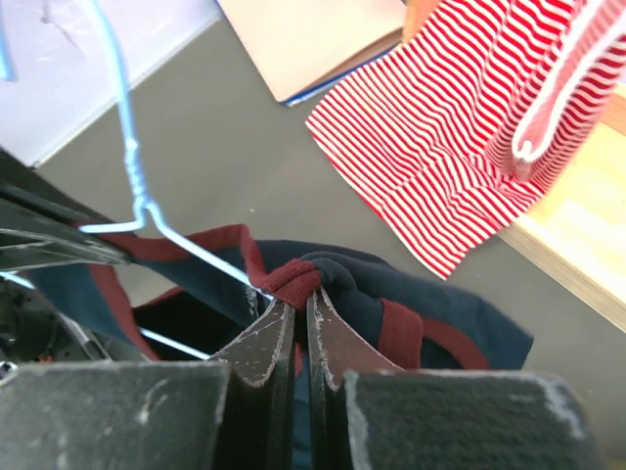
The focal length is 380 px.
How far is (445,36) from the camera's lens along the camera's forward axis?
45.5cm

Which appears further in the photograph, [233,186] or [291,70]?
[291,70]

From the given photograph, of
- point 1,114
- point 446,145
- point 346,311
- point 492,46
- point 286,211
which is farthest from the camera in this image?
point 1,114

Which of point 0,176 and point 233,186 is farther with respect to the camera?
point 233,186

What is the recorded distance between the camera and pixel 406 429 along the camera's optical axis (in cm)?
3.1

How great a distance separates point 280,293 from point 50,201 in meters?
0.15

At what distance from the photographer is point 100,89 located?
0.67m

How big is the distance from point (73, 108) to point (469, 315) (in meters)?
0.71

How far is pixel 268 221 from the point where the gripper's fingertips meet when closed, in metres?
0.37

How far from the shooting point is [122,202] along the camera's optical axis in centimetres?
55.6

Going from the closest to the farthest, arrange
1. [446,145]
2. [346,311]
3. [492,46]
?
[346,311] → [492,46] → [446,145]

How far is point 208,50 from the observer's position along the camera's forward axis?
637mm

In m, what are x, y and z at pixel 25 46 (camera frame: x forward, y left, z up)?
(0.549, 0.415, 0.277)

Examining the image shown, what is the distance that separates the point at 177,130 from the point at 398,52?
0.34 metres

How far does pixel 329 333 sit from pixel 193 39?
69.9 cm

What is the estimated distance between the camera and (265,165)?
21.46 inches

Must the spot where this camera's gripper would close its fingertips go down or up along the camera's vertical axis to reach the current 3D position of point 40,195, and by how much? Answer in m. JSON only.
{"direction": "up", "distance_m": 0.042}

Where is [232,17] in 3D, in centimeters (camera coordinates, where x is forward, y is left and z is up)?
(64.7, 13.8, 37.7)

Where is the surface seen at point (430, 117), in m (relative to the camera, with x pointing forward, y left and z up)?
(0.473, -0.146, 0.150)

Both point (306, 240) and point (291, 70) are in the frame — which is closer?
point (306, 240)

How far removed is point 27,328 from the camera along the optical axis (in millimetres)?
438

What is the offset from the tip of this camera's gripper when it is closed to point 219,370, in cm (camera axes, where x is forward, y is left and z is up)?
(-11.5, 0.5, 0.8)

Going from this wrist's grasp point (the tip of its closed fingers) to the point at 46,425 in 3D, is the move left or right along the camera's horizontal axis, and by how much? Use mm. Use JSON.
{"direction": "left", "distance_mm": 18}

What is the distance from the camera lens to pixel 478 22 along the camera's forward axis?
1.387 feet

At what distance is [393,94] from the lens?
0.50m

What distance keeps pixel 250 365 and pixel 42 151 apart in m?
0.70

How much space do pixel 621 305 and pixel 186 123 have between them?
602 millimetres
